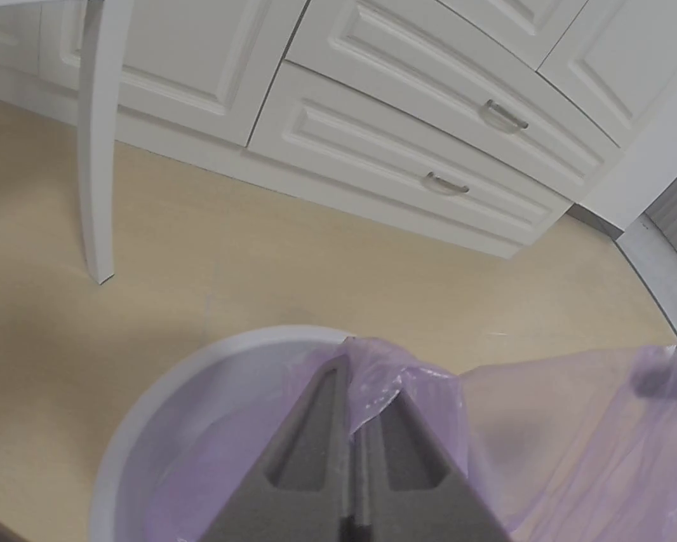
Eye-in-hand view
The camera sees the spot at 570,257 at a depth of 123 centimetres.
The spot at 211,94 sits 45 centimetres from the camera.
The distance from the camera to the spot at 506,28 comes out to 39 centimetres.
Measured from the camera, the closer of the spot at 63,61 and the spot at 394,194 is the spot at 63,61.
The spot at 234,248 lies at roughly 52 centimetres from the camera.
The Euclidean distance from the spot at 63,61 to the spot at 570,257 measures 171 centimetres.
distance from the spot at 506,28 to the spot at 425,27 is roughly 14 centimetres
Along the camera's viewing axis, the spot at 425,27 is 38 centimetres out.
